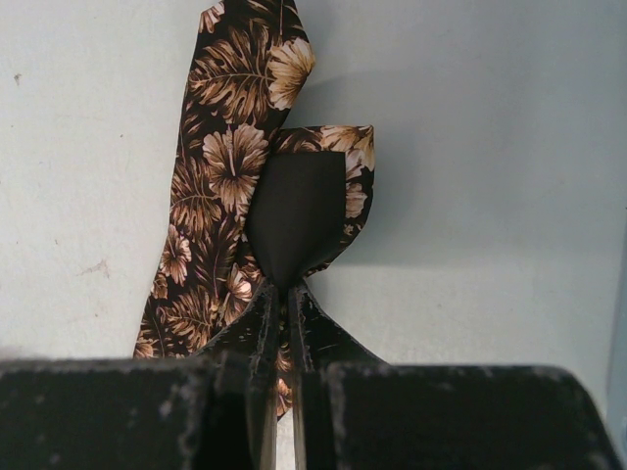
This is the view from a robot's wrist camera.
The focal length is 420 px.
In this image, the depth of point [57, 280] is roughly 20.4 cm.
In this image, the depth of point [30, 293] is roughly 21.3 cm.
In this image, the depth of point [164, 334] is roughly 17.1 cm.
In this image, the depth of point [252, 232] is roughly 13.8 cm.
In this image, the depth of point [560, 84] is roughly 11.9 cm.
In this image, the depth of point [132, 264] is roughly 18.5 cm.
